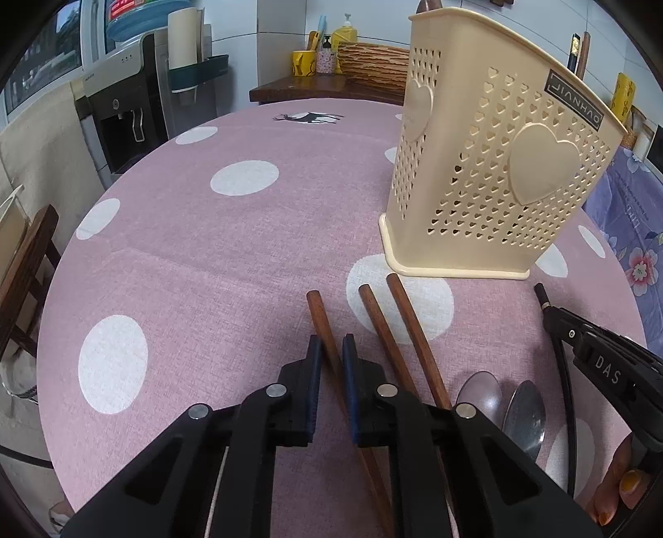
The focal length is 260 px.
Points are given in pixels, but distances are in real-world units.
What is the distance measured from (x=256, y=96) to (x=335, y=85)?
8.65 inches

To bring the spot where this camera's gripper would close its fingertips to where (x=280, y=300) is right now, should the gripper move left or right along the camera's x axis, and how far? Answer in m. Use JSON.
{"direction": "left", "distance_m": 0.030}

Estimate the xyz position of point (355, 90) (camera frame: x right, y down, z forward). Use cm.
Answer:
(6.1, -48.7, 52.9)

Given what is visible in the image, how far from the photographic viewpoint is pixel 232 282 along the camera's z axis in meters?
0.151

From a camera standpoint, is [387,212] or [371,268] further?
[387,212]

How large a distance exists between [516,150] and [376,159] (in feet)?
0.645

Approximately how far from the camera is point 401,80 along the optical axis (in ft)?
1.571

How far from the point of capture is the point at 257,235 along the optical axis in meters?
0.177

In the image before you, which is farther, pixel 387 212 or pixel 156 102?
pixel 156 102

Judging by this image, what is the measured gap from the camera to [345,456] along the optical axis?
0.097 meters

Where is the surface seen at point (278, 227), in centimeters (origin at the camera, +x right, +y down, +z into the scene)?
(-4.0, -3.7, 18.3)

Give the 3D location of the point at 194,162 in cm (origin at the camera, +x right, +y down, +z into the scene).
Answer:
(-16.5, -13.9, 25.0)

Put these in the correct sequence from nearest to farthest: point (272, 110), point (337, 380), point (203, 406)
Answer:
point (203, 406), point (337, 380), point (272, 110)

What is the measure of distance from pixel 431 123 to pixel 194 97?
674 mm

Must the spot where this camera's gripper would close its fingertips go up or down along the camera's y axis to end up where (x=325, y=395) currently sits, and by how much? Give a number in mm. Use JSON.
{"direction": "down", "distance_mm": 23}

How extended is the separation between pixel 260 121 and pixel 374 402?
16.13 inches

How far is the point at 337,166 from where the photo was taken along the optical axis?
0.806 feet

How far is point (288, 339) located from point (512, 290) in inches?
6.62

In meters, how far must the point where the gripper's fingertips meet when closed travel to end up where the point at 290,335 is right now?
0.023

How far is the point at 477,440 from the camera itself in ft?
0.163

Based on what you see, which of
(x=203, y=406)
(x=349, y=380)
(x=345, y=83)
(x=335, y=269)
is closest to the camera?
(x=203, y=406)

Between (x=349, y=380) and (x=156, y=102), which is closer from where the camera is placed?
(x=349, y=380)

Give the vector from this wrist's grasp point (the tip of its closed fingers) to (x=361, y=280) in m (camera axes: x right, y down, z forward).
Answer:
(0.019, -0.033, 0.028)

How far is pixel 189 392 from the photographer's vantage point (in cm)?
10.8

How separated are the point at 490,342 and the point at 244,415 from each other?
5.69 inches

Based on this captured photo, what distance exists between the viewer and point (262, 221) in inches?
7.36

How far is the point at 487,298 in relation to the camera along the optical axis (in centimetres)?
15.6
